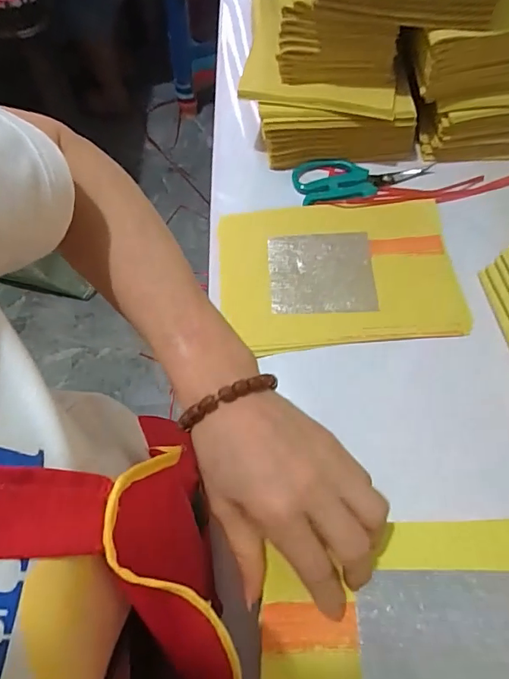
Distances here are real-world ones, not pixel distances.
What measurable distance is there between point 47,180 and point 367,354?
12.00 inches

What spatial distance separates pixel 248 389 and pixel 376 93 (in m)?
0.391

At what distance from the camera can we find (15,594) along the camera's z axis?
0.132 m

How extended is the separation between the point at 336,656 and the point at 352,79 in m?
0.503

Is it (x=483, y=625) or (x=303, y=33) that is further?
(x=303, y=33)

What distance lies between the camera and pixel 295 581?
257 millimetres

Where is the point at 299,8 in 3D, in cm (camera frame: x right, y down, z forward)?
(4.1, -30.3, 43.0)

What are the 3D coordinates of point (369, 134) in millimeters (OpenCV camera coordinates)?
(123, -220, 504)

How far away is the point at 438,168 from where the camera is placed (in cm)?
53.6

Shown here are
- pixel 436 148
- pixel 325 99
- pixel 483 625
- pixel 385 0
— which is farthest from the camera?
pixel 436 148

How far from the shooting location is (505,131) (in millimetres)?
506

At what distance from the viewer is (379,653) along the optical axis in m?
0.254

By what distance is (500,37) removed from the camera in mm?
424

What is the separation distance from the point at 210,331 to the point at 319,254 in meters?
0.240

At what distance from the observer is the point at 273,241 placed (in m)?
0.486

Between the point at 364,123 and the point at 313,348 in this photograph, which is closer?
the point at 313,348

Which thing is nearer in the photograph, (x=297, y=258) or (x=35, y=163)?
(x=35, y=163)

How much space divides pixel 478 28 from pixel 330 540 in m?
0.463

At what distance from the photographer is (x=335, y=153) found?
0.524m

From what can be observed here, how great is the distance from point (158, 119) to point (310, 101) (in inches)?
61.20

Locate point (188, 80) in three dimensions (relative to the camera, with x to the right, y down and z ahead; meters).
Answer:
(-0.256, -1.010, 1.838)

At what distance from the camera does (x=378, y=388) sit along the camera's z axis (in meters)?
0.421

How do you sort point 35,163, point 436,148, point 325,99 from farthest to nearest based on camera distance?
point 436,148 > point 325,99 > point 35,163
